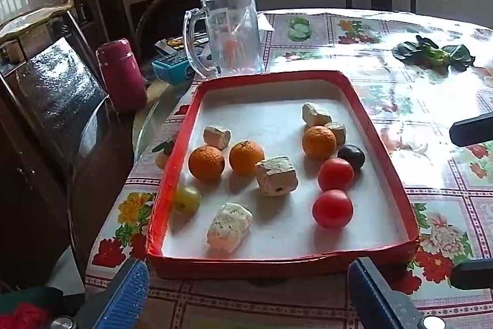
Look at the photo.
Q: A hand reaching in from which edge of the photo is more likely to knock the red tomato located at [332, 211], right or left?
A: right
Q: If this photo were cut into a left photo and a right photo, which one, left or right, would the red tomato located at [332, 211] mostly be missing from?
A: left
